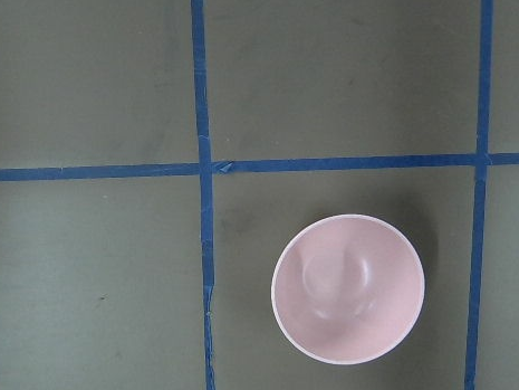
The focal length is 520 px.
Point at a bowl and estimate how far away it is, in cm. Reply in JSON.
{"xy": [349, 278], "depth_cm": 44.9}
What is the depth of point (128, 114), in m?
0.422
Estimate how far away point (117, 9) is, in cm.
40.8
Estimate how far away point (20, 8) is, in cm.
40.5
